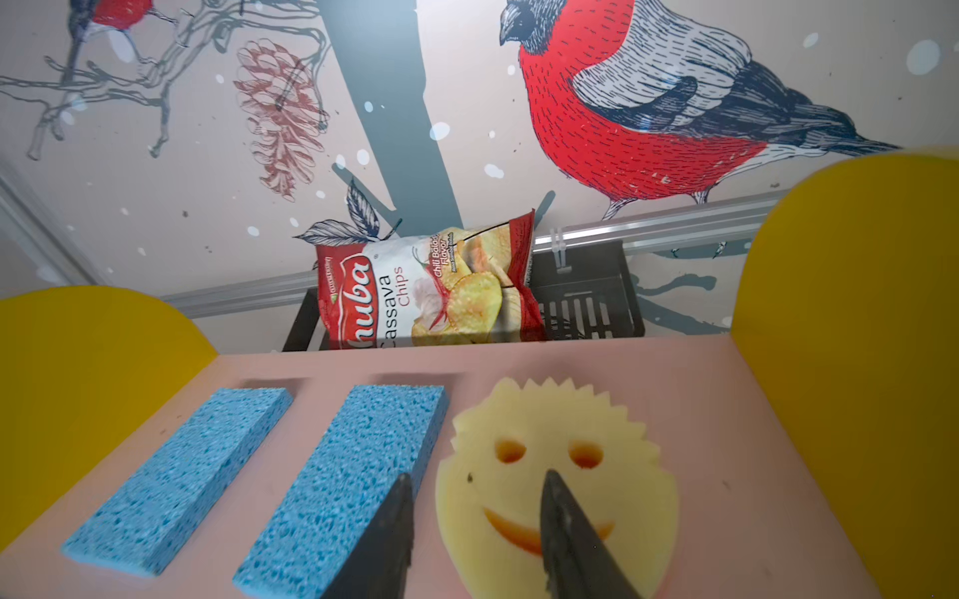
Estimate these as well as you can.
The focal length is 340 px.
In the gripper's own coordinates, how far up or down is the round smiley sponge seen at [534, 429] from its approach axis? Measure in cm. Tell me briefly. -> Go 4.2 centimetres down.
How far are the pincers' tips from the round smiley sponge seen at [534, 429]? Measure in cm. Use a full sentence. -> Measured at the fingertips, my distance to the round smiley sponge seen at [534, 429] is 7.8 centimetres.
